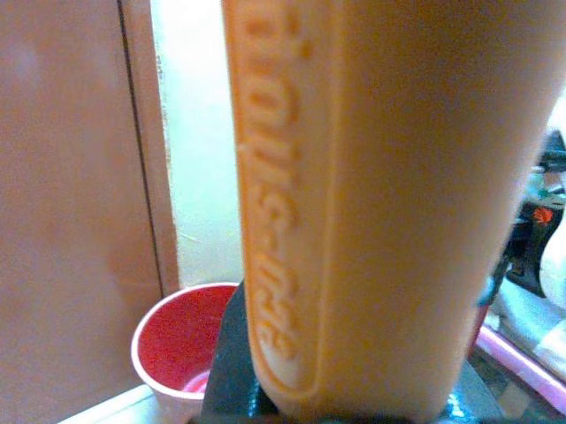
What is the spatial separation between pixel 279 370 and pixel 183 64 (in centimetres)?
64.1

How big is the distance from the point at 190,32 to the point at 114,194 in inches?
12.27

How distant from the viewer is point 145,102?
60.3cm

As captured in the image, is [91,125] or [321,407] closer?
[321,407]

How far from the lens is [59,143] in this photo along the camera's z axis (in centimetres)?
56.4

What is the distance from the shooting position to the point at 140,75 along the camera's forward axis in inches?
22.99

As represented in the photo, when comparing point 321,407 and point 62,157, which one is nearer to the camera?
point 321,407

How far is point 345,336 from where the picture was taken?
6.2cm

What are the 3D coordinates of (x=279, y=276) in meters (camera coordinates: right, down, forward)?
(-0.001, 0.011, 0.063)

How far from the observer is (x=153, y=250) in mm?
745

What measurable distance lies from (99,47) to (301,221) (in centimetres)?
61.6

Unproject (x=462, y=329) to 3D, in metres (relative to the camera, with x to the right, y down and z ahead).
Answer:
(0.030, 0.020, 0.061)

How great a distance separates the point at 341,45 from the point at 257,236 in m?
0.03

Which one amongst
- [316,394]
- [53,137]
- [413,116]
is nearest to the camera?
[413,116]

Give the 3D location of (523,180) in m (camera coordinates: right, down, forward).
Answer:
(0.035, -0.004, 0.052)

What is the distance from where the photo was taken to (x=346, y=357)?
0.06m

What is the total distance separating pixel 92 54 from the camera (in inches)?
21.30

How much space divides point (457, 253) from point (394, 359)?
0.02m

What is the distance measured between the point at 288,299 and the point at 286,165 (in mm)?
24

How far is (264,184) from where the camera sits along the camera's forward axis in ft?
0.19

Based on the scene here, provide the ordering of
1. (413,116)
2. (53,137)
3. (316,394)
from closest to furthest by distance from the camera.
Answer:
(413,116)
(316,394)
(53,137)

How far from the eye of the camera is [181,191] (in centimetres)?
71.4
